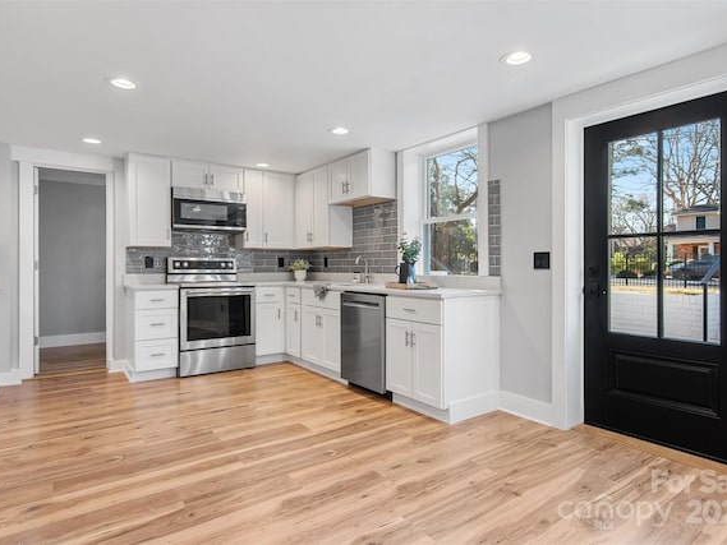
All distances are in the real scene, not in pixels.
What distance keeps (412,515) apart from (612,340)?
5.89 feet

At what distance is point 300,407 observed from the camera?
3.48 meters

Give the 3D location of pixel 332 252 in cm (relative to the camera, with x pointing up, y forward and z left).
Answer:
(25, 550, 37)

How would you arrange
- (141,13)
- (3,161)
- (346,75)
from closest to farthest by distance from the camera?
(141,13), (346,75), (3,161)

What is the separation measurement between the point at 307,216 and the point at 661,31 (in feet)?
12.6

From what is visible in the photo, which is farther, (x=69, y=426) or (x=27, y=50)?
(x=69, y=426)

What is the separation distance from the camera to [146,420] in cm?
324

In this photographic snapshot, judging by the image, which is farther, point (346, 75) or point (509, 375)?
point (509, 375)

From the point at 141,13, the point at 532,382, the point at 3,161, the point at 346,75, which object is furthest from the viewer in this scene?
the point at 3,161

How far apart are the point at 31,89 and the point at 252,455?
270 centimetres

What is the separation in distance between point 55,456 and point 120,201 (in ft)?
9.68

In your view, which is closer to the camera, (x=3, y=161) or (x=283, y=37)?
(x=283, y=37)

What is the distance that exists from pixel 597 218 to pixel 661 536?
6.16 feet

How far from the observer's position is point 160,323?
4.42 m

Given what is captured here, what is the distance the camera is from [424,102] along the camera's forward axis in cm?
311

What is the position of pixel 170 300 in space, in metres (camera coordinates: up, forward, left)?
(-0.28, 4.47, 1.90)

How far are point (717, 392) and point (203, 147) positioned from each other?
14.3 ft

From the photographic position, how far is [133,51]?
2.39m

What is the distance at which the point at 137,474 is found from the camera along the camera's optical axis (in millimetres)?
2390

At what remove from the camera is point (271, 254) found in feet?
18.8

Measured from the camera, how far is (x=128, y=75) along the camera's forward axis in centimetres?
270

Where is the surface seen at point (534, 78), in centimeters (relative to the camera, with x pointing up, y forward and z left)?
(117, 268, -103)

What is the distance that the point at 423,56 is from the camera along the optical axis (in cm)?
242
